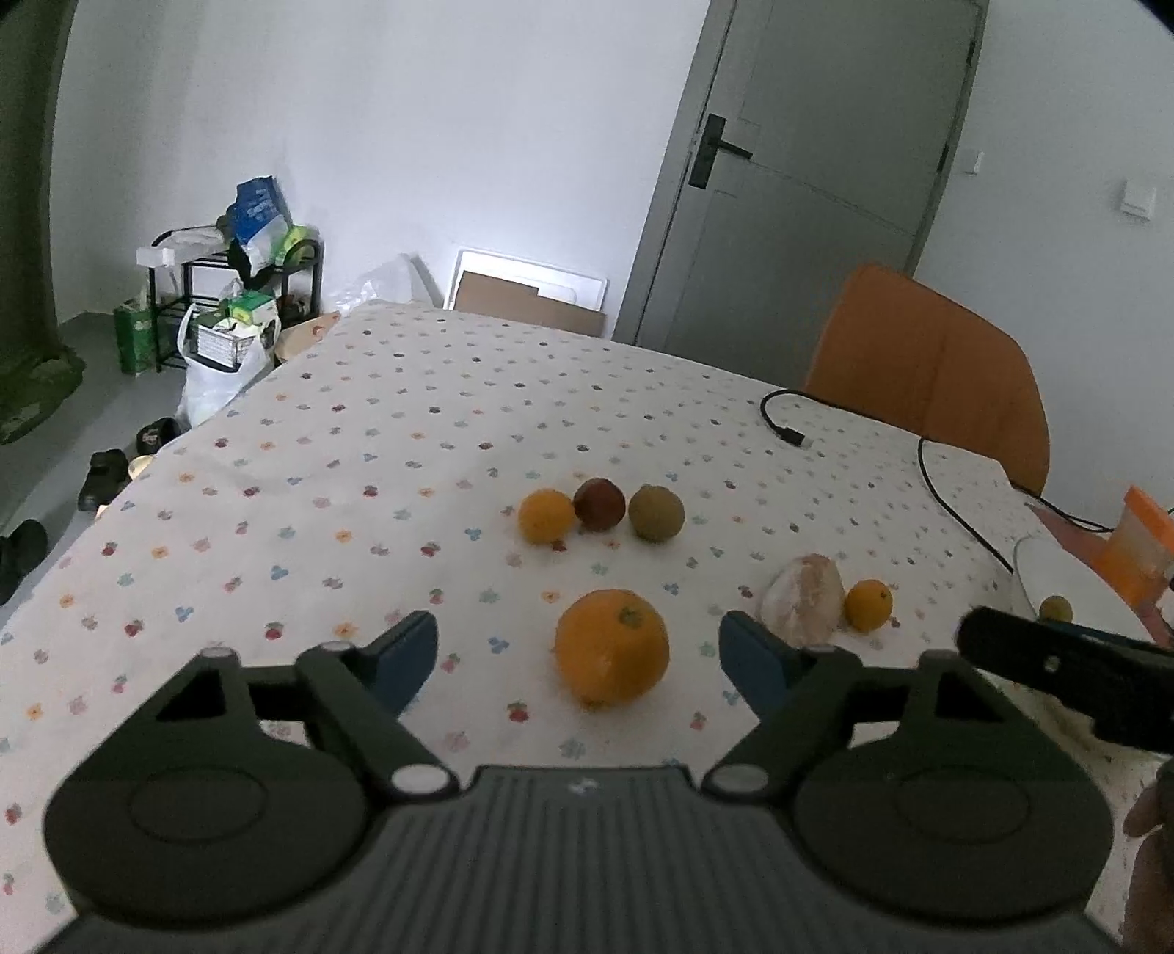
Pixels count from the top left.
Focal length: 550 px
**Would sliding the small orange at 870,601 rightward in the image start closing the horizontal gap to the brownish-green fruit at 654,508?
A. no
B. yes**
A.

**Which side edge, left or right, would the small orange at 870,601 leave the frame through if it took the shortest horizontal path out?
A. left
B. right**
B.

